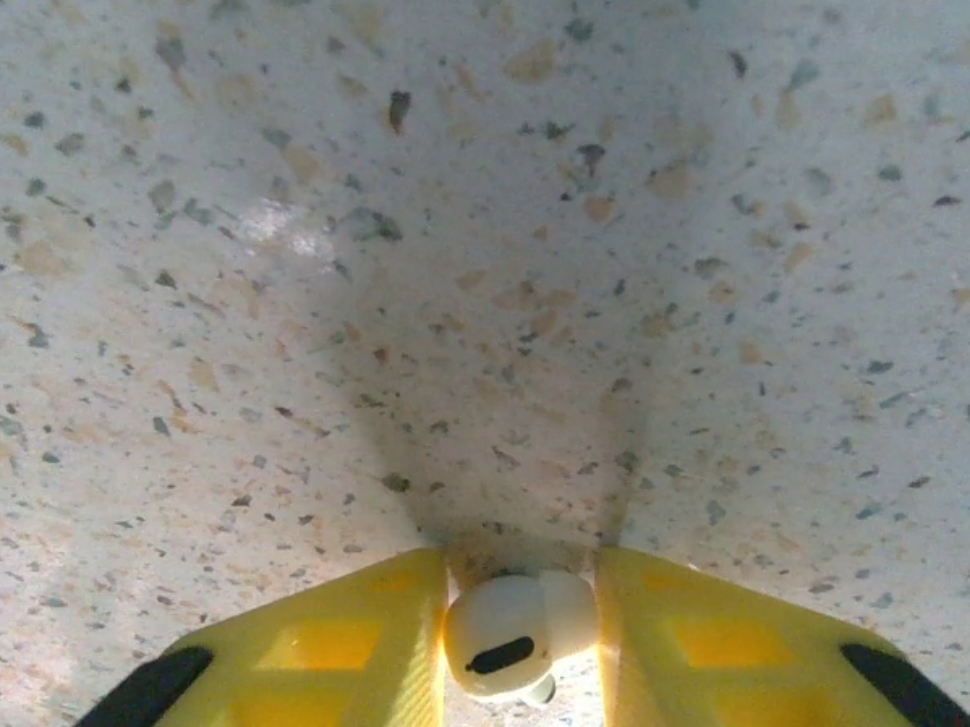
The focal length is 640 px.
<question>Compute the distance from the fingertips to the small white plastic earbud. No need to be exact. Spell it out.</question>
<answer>one centimetre</answer>
